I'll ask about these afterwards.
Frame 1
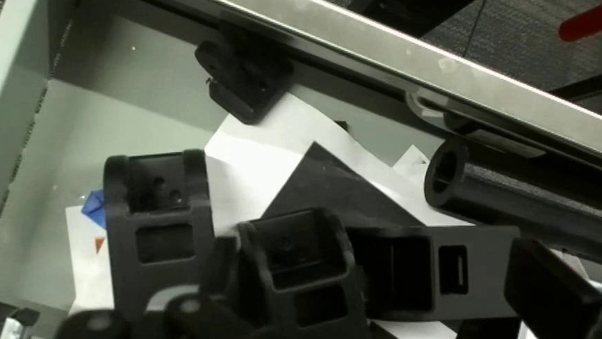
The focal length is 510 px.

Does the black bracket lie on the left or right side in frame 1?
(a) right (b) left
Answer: b
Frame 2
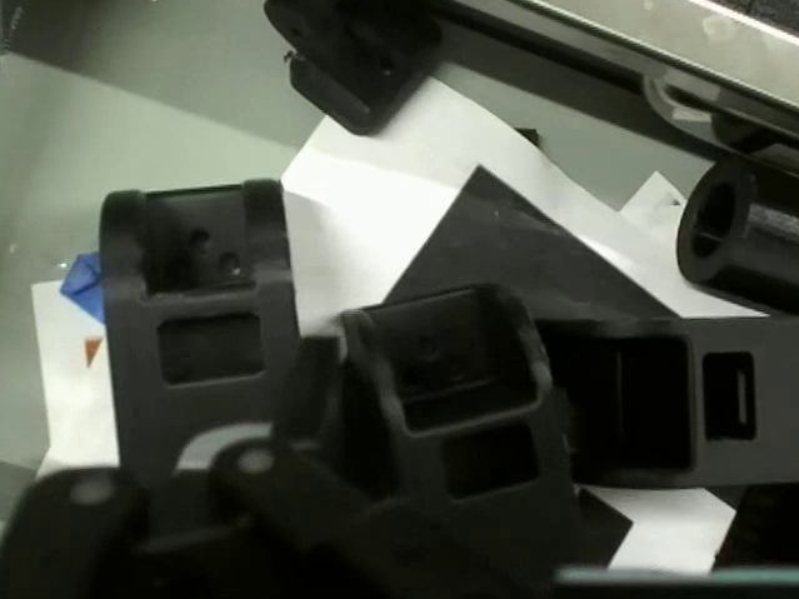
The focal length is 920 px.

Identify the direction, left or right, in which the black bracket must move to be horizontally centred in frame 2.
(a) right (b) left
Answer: a
